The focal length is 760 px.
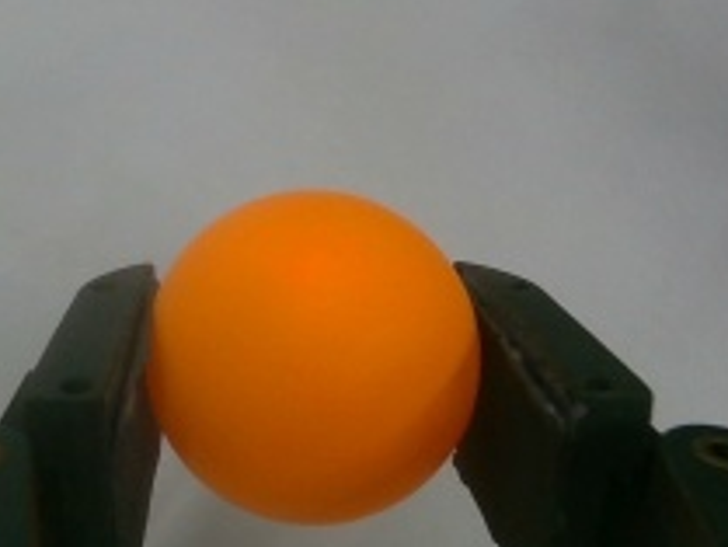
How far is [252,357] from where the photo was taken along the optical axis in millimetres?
67

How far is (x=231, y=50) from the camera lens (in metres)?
0.215

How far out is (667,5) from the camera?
0.311 meters

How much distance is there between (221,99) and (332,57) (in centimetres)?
4.3

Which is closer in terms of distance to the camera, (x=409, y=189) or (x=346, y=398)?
(x=346, y=398)

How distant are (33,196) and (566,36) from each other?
193 millimetres

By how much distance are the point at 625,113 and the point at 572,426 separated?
21.5 cm

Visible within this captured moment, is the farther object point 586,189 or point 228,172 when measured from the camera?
point 586,189

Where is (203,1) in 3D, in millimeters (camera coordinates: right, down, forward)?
(-49, -82, 223)

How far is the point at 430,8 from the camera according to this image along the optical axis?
0.852ft

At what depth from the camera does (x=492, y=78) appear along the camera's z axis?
24.8 cm

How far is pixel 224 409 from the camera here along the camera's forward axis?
0.227 ft

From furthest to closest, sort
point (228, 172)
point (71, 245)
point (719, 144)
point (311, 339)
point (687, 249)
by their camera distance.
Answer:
point (719, 144) > point (687, 249) > point (228, 172) > point (71, 245) > point (311, 339)

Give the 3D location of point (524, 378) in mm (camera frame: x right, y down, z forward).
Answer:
(14, 9, 71)

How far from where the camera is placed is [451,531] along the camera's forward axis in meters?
0.155

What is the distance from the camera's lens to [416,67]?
0.782 ft

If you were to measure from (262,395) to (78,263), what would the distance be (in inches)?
4.19

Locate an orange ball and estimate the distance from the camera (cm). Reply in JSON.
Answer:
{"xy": [308, 353], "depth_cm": 6.7}
